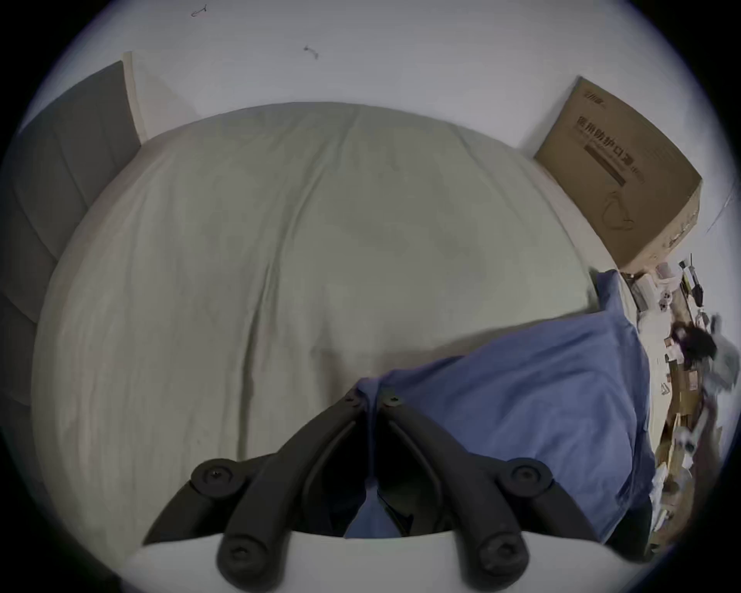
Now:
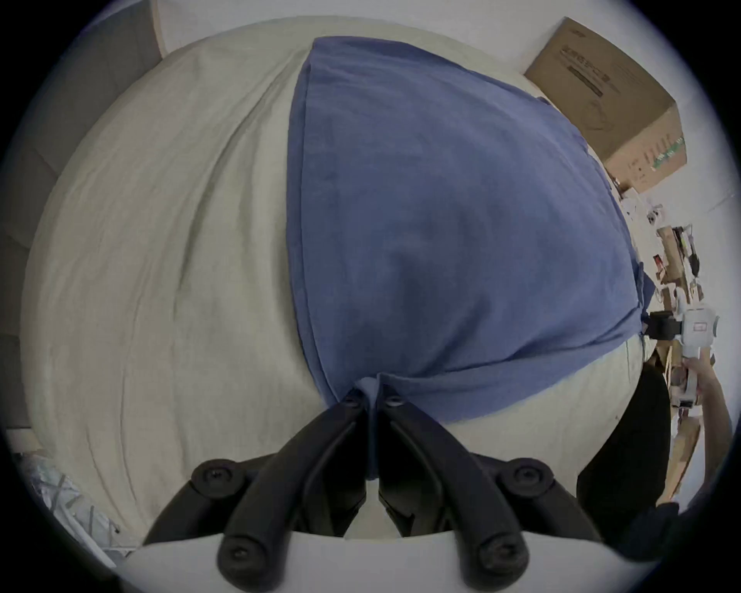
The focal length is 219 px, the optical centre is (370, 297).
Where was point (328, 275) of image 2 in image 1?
out of view
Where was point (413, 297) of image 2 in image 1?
out of view
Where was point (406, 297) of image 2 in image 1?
out of view
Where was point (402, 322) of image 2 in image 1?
out of view
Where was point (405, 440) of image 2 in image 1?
on the gripper
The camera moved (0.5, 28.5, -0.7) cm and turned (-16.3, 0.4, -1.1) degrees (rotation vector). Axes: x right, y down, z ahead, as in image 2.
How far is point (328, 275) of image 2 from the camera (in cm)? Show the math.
Match in image 1: out of view, so can't triangulate
Estimated depth ~ 12.1 cm
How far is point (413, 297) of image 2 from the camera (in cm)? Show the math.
Match in image 1: out of view, so can't triangulate
Estimated depth ~ 12.5 cm
